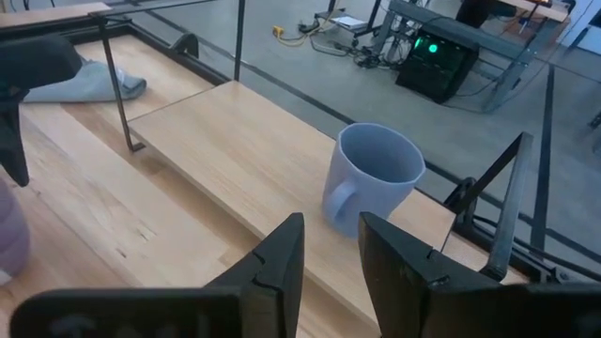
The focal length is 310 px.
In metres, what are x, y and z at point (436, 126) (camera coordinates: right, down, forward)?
(1.028, -0.341, 2.339)

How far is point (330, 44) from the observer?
306.8cm

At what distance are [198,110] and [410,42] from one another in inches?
106.40

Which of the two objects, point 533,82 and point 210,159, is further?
point 533,82

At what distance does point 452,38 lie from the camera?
92.54 inches

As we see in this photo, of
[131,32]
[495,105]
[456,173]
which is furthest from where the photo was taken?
[495,105]

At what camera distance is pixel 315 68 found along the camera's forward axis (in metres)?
2.63

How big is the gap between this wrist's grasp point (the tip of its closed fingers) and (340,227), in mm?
225

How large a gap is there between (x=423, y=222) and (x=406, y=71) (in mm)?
2565

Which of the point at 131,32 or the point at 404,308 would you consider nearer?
the point at 404,308

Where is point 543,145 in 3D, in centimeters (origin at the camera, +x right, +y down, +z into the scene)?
(194.8, -20.0, 244.5)

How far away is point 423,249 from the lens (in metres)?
0.07

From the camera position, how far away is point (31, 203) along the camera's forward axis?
1.107 feet

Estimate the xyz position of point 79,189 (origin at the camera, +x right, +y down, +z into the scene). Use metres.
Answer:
(-0.268, 0.022, 0.362)

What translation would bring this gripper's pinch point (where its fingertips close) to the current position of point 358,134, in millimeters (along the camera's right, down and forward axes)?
(47, -56, 209)

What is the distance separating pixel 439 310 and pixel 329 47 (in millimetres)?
3211

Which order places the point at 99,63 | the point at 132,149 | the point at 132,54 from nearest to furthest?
the point at 132,149, the point at 99,63, the point at 132,54

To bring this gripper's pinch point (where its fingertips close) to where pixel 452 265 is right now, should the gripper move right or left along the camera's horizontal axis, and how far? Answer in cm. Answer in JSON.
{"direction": "right", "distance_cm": 2.2}

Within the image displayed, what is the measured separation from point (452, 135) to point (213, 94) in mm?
2208

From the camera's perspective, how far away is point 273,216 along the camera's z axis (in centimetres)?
33.6

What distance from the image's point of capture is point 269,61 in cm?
255.9

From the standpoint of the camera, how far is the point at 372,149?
33.3cm

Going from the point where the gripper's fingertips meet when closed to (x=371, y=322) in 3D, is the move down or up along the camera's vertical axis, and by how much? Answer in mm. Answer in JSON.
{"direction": "down", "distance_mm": 120}

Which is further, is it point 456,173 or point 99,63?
point 456,173

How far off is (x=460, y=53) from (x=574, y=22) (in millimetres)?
3575

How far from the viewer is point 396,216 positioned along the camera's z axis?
1.229ft

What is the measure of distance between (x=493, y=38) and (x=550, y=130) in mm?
1005
